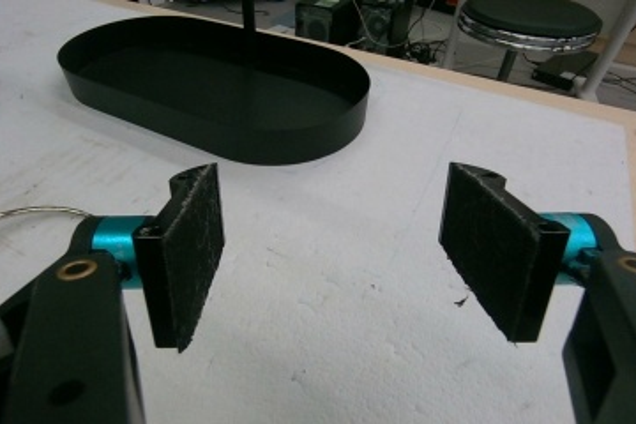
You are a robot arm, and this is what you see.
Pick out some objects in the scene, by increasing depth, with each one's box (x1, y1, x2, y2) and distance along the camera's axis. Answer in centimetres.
1. black oval tray: [58, 16, 369, 164], 35.5 cm
2. black round stool: [458, 0, 602, 81], 84.0 cm
3. black computer tower: [359, 0, 413, 57], 158.1 cm
4. black box: [532, 51, 597, 90], 176.2 cm

